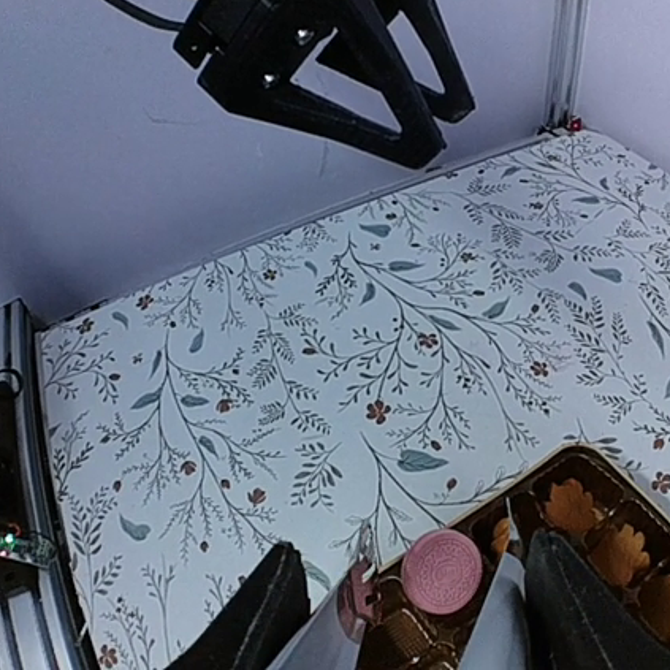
Approaching the golden cookie at pixel x=618, y=555 to sweep it over to the pink cookie at pixel x=442, y=566: come at it from the left or right, in camera terms?
Answer: Right.
If the picture were reflected across its vertical centre line, is the golden cookie at pixel x=618, y=555 then to the left or right of the pink cookie at pixel x=442, y=566?
Answer: Left.
